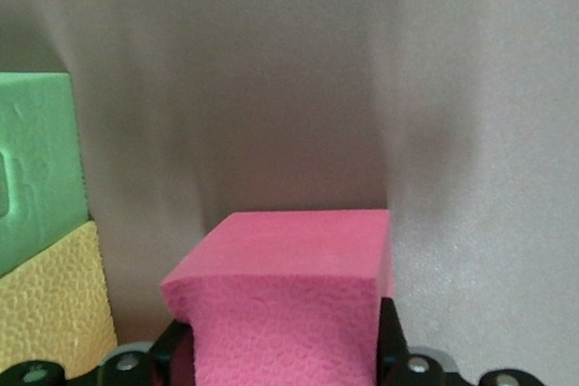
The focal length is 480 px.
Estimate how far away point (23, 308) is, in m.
0.156
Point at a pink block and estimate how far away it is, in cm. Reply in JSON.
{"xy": [280, 291], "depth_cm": 12.1}
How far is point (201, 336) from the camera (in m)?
0.127
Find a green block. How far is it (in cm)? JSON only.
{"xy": [0, 168], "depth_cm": 14.9}
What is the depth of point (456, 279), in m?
0.183
